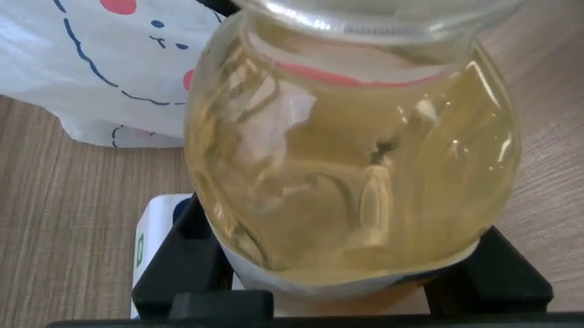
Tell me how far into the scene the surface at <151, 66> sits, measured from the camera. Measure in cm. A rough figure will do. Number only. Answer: 18
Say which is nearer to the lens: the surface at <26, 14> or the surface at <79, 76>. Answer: surface at <26, 14>
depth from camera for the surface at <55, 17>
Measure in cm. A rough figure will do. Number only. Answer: 15
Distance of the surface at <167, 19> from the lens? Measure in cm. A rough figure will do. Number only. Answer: 16
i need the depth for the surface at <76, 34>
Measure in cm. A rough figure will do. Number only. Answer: 16
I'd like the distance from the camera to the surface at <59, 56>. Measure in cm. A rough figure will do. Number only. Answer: 17
